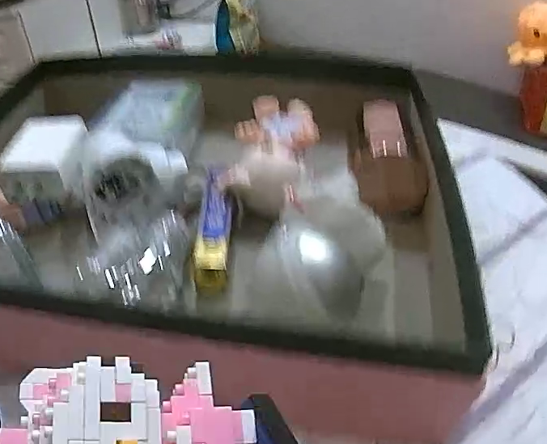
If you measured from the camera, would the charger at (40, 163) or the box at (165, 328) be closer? the box
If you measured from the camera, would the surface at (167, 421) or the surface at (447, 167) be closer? the surface at (167, 421)
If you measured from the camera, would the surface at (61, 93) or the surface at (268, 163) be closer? the surface at (268, 163)
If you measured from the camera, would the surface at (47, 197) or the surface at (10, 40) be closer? the surface at (47, 197)
